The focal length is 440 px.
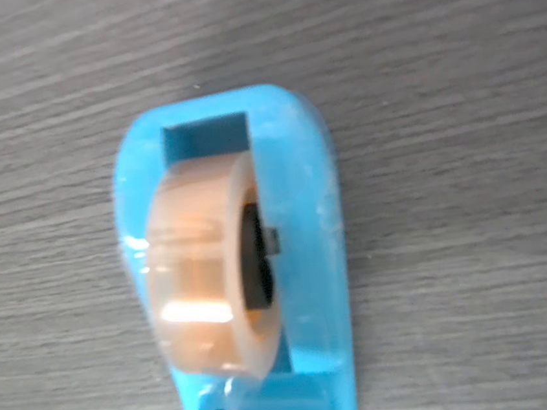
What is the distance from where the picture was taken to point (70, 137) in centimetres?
15.1

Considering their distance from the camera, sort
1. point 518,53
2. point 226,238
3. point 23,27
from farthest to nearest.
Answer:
point 23,27, point 518,53, point 226,238

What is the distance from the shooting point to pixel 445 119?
13.2 centimetres

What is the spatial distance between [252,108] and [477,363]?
0.10 m

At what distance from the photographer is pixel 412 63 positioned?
0.13 meters

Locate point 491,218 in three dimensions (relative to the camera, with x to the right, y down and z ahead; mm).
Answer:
(61, 3, 133)

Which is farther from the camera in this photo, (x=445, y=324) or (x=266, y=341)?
(x=445, y=324)

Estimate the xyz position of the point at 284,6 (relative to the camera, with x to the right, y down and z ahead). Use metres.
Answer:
(0.003, -0.059, 0.137)

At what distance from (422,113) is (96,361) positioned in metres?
0.14

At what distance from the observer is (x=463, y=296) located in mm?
135

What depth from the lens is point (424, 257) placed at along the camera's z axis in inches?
5.35

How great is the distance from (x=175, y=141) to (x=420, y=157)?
0.07 meters

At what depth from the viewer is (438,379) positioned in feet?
0.45

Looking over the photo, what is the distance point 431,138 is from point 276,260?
0.204 feet

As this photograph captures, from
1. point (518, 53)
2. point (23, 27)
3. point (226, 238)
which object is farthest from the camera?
point (23, 27)

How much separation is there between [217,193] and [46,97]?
99 millimetres

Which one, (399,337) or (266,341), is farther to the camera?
(399,337)

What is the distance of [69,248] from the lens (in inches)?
6.04

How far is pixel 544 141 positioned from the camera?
0.13 m

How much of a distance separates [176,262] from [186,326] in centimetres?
1.3

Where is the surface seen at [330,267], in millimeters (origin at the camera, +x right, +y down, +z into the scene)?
(12, 13, 103)

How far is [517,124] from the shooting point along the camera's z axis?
130mm
